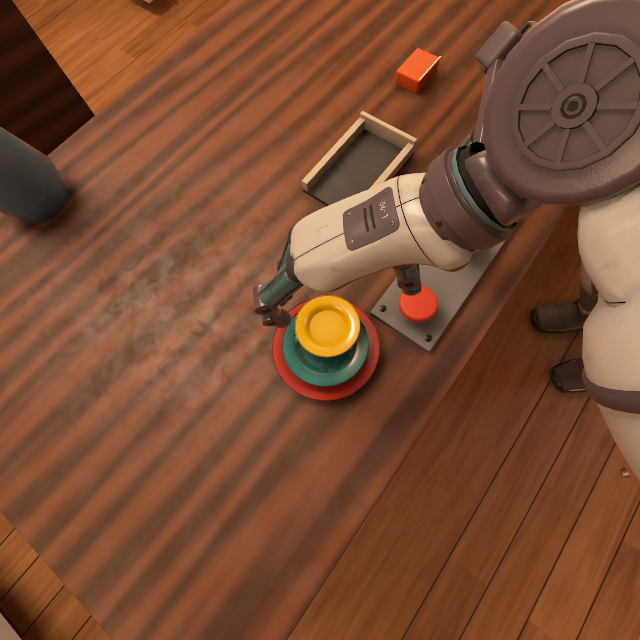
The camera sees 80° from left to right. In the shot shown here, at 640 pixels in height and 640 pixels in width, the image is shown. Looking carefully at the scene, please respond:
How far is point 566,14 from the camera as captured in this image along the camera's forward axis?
149 mm

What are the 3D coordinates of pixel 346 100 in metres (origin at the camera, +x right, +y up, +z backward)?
(0.049, 0.406, -0.700)

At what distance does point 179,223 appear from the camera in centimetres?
62.7

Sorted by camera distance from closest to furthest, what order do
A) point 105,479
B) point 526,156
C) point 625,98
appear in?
point 625,98 → point 526,156 → point 105,479

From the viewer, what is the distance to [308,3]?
31.41 inches

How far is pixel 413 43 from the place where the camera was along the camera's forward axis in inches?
29.21

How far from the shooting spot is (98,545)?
472 millimetres

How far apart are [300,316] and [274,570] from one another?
311 mm

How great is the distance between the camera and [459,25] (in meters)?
0.752

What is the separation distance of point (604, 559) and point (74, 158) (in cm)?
161.6

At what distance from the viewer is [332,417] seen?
51.0 cm

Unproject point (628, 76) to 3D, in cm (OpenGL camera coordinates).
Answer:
(11.5, 9.1, -14.1)

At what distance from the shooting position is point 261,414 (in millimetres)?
516

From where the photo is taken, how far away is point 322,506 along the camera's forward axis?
1.554 feet

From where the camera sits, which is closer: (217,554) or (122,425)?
(217,554)

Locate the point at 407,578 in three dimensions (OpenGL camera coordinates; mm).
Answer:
(247, -730, -1070)

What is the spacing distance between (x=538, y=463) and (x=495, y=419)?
16.9 centimetres

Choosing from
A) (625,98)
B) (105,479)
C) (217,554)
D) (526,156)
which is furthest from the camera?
(105,479)

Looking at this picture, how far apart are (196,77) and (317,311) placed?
0.564m

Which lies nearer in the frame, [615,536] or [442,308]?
[442,308]

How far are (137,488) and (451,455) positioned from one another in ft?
3.144

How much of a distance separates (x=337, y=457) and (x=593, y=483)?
1.059 metres

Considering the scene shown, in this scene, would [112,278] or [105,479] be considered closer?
[105,479]
